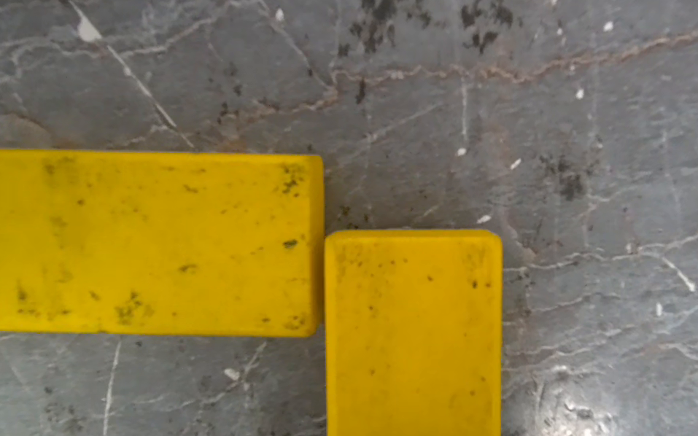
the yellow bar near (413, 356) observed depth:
7.9 cm
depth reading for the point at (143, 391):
10.7 cm
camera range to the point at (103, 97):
10.1 cm
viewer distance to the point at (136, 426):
10.8 cm
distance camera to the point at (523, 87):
9.0 cm
